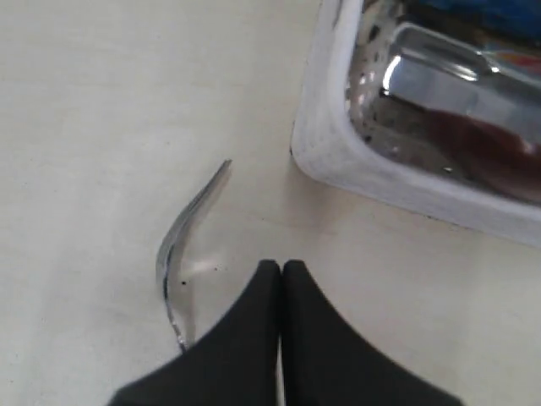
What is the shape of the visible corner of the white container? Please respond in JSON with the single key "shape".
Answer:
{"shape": "rounded"}
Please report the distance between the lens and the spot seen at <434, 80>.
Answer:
About 12.6 centimeters
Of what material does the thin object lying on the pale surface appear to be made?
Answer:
It appears to be made of metal.
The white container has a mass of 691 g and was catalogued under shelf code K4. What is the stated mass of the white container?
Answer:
691 g
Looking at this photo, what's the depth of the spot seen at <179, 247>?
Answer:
About 16.9 centimeters
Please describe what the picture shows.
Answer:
A thin, curved, silvery object lies on a pale surface beside a white container holding shiny, dark red and blue items, with black gripper fingers at the bottom edge.
